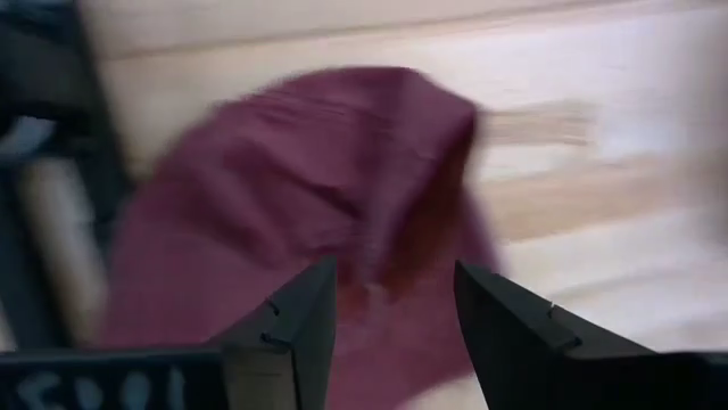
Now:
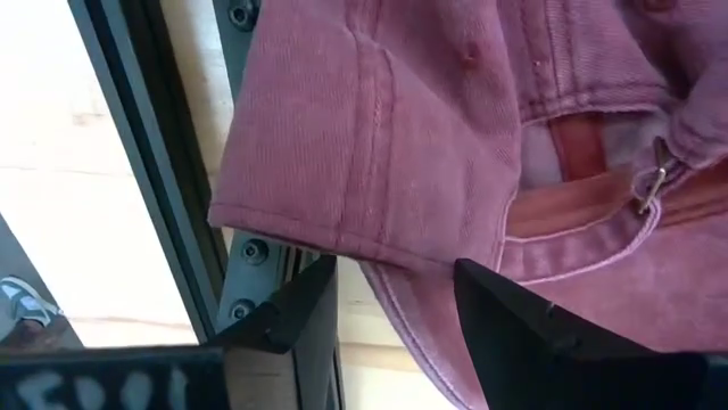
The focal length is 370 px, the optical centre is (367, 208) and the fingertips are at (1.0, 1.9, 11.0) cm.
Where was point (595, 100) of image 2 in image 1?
[326, 238]
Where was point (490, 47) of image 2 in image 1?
[256, 224]
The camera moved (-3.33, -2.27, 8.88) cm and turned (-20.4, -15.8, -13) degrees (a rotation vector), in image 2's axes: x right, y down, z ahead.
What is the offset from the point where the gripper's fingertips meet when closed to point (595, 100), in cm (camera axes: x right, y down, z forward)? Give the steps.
Match in image 1: (326, 238)
Lens distortion: small
With the camera's turn undone = (326, 238) rotated by (20.4, 15.8, 13) degrees = (439, 105)
Parallax in x = 439 − 595 = -156 px
Pixels from centre = 439 − 367 = 72 px
Depth = (focal length × move right − pixels from centre × move ahead) ÷ parallax = (370 × (-3.33) − 72 × 8.88) ÷ (-156) = (-1232.1 − 639.36) ÷ (-156) = -1871.46 ÷ (-156) = 12.0 cm
Right of the camera = (x − centre x) × depth ÷ focal length = (595 − 367) × 12.0 ÷ 370 = 7.4 cm
Down from the camera = (y − centre y) × depth ÷ focal length = (100 − 208) × 12.0 ÷ 370 = -3.5 cm
Offset = (right, down, depth) − fingertips = (7.4, -3.5, 12.0) − (1.0, 1.9, 11.0) = (6.4, -5.4, 1.0) cm
Between the fingers? no
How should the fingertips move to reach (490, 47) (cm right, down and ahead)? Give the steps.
Match in image 1: (256, 224)
Lens distortion: small
With the camera's turn undone = (256, 224) rotated by (20.4, 15.8, 13) degrees = (373, 76)
Parallax in x = 373 − 490 = -117 px
Pixels from centre = 373 − 367 = 6 px
Depth = (focal length × move right − pixels from centre × move ahead) ÷ parallax = (370 × (-3.33) − 6 × 8.88) ÷ (-117) = (-1232.1 − 53.28) ÷ (-117) = -1285.38 ÷ (-117) = 11.0 cm
Right of the camera = (x − centre x) × depth ÷ focal length = (490 − 367) × 11.0 ÷ 370 = 3.7 cm
Down from the camera = (y − centre y) × depth ÷ focal length = (47 − 208) × 11.0 ÷ 370 = -4.8 cm
Offset = (right, down, depth) − fingertips = (3.7, -4.8, 11.0) − (1.0, 1.9, 11.0) = (2.7, -6.7, 0.0) cm
Between the fingers? no
